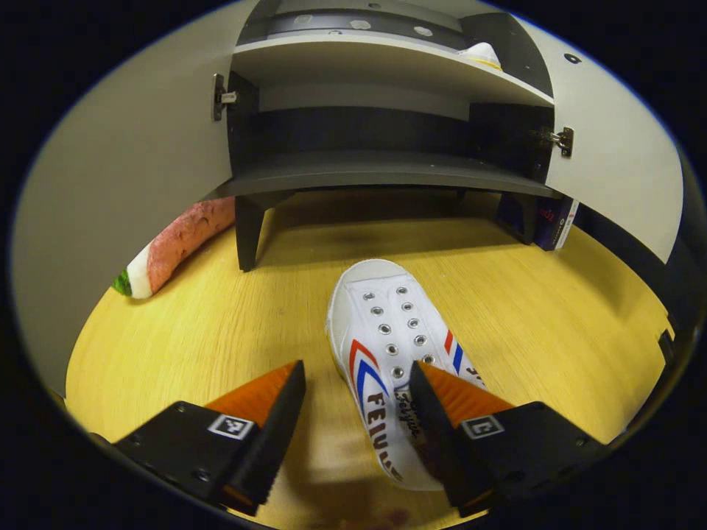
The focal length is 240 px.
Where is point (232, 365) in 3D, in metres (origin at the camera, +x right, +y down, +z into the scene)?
(-0.106, 0.099, 0.168)

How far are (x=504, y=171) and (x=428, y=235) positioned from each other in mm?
199

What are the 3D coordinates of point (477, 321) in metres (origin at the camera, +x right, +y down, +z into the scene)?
(0.123, 0.063, 0.204)

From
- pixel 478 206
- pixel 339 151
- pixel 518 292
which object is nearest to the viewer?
pixel 518 292

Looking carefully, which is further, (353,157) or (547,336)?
(353,157)

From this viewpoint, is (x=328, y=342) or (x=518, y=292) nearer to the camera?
(x=328, y=342)

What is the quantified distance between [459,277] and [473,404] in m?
0.20

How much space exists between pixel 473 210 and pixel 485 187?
0.757 feet

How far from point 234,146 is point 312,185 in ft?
0.36

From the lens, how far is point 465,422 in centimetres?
6.4

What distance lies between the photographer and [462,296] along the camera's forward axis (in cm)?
23.5

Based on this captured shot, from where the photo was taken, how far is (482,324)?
0.653 feet

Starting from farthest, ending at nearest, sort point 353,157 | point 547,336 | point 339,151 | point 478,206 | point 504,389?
point 478,206, point 339,151, point 353,157, point 547,336, point 504,389

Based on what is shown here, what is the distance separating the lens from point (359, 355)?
5.65 inches

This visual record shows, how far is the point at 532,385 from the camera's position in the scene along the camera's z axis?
134 mm

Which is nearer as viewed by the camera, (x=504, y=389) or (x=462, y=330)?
(x=504, y=389)

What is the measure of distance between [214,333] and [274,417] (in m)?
0.15

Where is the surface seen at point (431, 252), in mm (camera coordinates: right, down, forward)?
(106, -19, 306)

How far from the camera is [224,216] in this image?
35.0 centimetres

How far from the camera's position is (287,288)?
253 mm

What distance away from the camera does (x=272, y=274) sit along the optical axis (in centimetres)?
27.4

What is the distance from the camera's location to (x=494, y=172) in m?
0.28

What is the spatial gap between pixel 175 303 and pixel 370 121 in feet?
1.61
